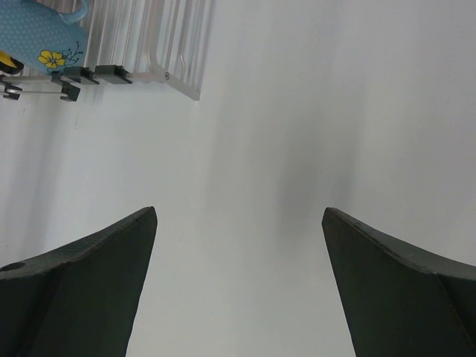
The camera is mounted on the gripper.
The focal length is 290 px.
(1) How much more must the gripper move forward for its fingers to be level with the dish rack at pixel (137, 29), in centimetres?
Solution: around 34.8 centimetres
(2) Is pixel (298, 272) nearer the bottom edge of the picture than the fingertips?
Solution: yes
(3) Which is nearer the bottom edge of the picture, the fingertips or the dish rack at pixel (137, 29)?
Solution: the fingertips
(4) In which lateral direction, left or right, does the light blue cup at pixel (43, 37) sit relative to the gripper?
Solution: left
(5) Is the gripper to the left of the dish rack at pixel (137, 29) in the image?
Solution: no
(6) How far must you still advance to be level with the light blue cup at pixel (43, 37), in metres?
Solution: around 0.280 metres
